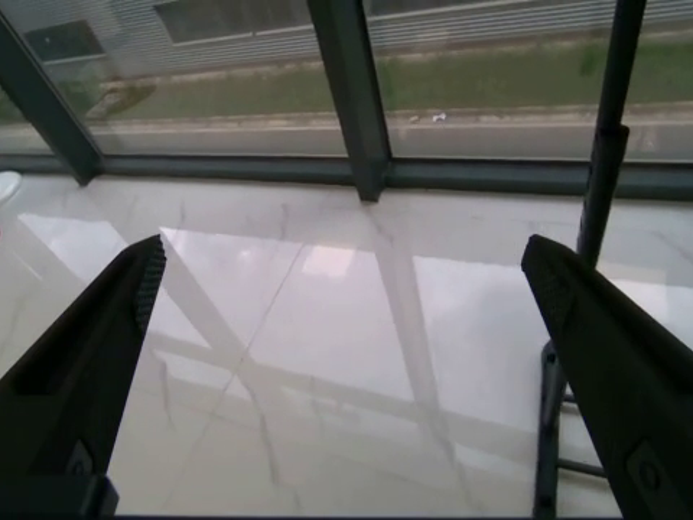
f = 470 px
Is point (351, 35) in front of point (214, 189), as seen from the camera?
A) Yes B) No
A)
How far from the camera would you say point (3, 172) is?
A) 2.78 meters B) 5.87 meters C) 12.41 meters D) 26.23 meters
A)
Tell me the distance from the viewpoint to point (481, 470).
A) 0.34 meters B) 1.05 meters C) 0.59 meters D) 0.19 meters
B)
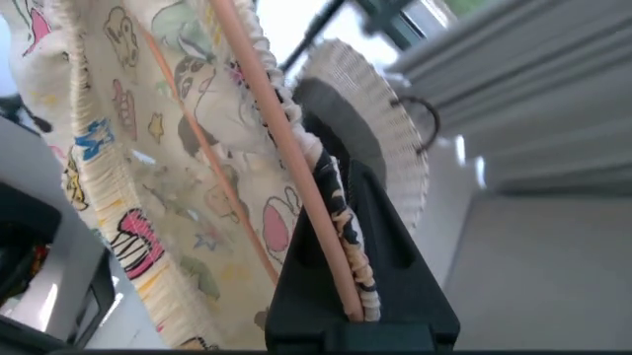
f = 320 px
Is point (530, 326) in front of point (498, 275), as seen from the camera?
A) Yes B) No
A)
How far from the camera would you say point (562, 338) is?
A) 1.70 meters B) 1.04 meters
B)
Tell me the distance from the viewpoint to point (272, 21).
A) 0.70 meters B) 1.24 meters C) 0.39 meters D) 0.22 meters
B)
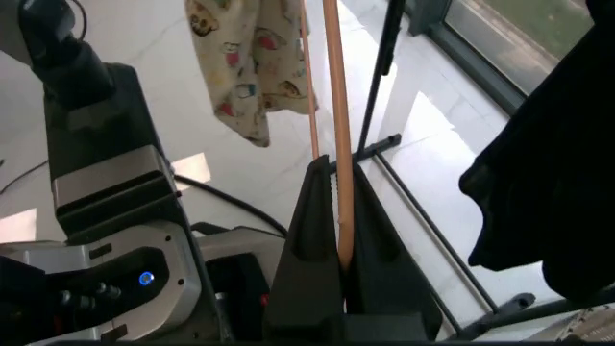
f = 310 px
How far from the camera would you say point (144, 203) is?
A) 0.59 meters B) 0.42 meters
B)
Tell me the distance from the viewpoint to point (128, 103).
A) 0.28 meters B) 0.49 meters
B)
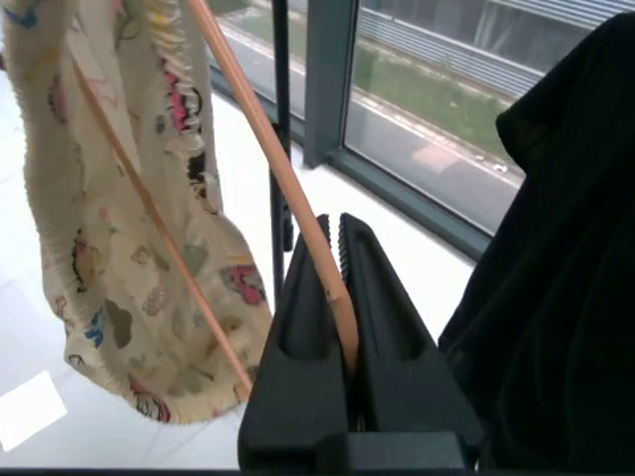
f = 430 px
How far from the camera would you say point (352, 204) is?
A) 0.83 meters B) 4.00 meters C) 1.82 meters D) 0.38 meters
C)
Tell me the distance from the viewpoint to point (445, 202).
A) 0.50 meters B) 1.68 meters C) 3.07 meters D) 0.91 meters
B)
